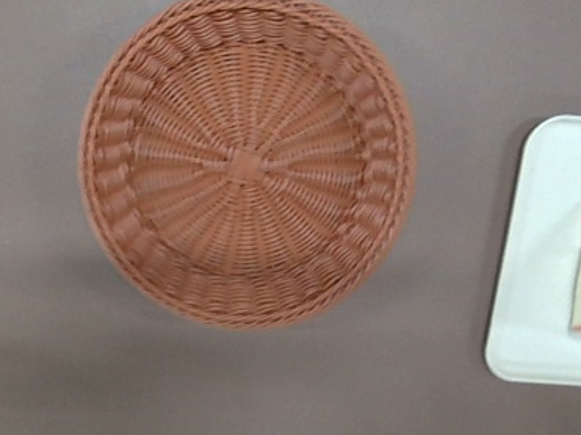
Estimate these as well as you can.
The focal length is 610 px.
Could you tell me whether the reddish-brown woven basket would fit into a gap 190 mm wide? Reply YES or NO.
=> NO
